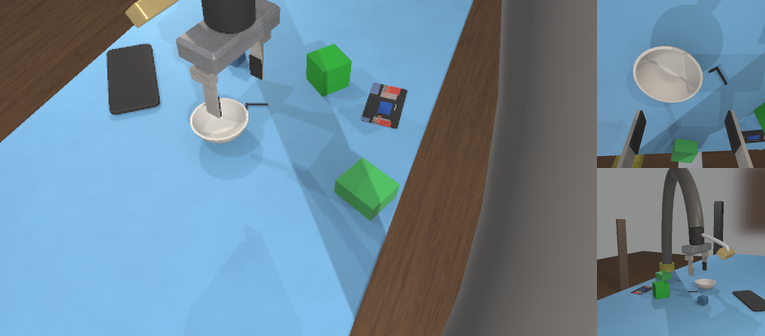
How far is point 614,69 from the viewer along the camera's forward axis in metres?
0.18

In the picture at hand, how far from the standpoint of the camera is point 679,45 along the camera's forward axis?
14.8cm

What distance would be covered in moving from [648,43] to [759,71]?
0.15 metres

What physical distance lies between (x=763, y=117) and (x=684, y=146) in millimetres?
169

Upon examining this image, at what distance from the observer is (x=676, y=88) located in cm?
17.8

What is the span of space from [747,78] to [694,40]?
0.302 feet

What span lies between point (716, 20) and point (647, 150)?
1.101ft

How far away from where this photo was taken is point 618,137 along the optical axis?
0.30 metres

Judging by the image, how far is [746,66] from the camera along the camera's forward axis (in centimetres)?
15.8

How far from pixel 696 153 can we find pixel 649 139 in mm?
110

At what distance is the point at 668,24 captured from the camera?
0.440 feet

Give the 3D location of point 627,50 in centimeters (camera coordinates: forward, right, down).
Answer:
(15.6, -6.4, -4.1)

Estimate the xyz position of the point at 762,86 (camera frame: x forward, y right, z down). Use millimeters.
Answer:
(178, 120, 4)

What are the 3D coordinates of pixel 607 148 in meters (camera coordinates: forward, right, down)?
(0.337, -0.188, 0.166)

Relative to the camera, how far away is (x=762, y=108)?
0.20 metres

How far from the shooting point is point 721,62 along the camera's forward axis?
15.8 centimetres

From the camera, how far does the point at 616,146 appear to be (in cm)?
32.7
